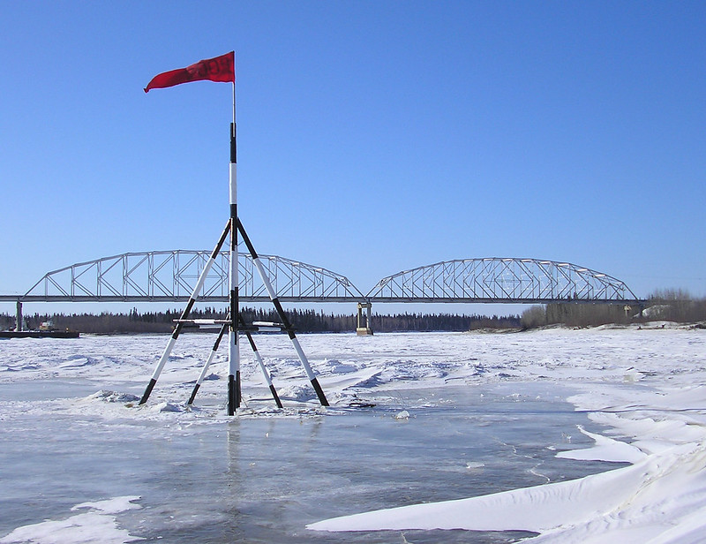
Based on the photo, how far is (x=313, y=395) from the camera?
12.7 m

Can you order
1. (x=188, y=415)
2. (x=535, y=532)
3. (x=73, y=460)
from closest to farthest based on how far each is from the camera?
(x=535, y=532)
(x=73, y=460)
(x=188, y=415)

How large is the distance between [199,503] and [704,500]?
3.37m

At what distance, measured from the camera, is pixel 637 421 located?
8742 millimetres

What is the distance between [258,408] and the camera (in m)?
10.8

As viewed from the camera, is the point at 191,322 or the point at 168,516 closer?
the point at 168,516

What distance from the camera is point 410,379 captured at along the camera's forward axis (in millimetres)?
16469

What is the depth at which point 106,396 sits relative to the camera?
1208cm

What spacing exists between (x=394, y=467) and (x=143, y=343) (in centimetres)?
4615

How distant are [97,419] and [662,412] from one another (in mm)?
7894

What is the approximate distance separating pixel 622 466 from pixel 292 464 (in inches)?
117

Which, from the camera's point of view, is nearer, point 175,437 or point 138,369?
point 175,437

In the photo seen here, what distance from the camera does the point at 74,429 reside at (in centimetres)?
884

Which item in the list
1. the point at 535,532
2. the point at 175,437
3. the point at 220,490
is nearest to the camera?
the point at 535,532

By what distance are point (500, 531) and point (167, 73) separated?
9289 mm

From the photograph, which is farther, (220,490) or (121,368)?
(121,368)

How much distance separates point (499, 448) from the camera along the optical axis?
7324 mm

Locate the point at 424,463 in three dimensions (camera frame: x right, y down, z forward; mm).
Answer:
(679, 1826, 6578)

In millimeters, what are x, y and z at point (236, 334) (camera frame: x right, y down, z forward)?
(-1806, 968, 10711)

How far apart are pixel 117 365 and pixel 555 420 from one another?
692 inches

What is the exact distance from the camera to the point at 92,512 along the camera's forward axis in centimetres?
483

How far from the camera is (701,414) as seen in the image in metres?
8.97

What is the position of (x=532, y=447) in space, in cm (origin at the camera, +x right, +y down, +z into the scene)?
(191, 186, 732)
